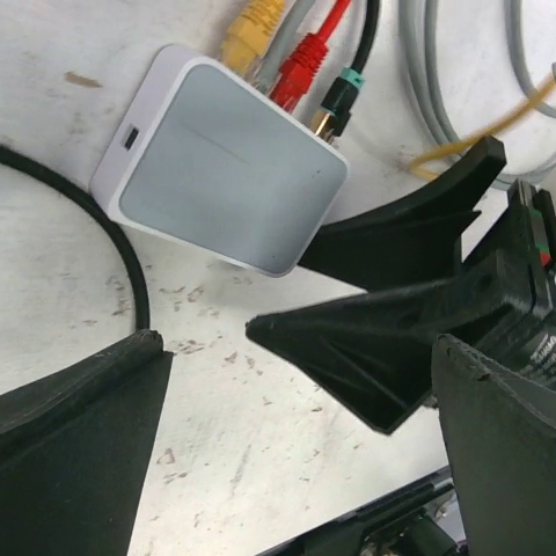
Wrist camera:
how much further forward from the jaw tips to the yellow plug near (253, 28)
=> 112 mm
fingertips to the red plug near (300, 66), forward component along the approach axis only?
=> 122 mm
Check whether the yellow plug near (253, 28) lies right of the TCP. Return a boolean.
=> false
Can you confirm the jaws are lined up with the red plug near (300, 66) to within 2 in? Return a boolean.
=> true
